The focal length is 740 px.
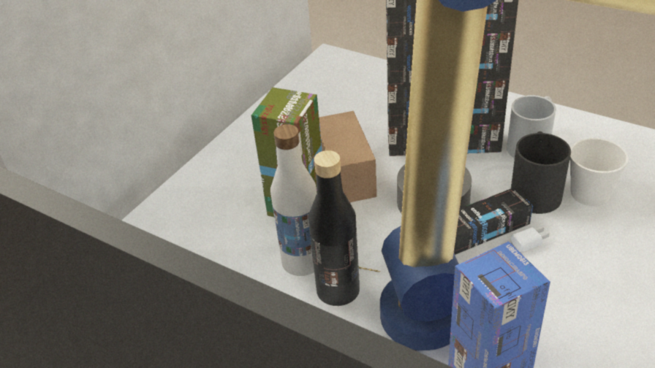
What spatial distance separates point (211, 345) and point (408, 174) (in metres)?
0.38

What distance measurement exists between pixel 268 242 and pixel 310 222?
0.633 ft

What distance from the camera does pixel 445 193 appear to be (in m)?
0.79

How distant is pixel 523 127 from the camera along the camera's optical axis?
1.16 m

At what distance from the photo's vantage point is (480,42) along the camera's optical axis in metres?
0.69

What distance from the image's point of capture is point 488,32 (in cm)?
107.4

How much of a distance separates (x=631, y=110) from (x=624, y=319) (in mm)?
1931

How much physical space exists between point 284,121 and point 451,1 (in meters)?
0.41

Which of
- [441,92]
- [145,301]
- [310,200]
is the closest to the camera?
[145,301]

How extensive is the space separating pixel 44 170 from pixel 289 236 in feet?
1.18

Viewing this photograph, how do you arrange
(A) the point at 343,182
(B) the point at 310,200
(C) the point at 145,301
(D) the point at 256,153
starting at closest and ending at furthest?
(C) the point at 145,301 → (B) the point at 310,200 → (A) the point at 343,182 → (D) the point at 256,153

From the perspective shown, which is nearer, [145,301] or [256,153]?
[145,301]

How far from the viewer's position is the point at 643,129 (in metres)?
1.24

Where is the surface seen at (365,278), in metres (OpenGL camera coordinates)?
(0.053, -0.131, -1.030)

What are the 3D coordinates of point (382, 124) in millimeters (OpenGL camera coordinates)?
(97, 104, -1298)

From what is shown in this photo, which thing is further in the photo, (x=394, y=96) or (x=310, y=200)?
(x=394, y=96)

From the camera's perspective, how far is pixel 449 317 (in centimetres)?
92.5

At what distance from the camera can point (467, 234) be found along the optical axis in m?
1.04

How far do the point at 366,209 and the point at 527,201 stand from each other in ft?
0.78

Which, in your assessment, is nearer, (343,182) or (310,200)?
(310,200)

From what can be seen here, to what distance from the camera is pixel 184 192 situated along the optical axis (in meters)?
1.20

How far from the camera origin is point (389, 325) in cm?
93.2

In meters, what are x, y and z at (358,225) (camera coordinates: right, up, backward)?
(0.047, -0.063, -1.110)
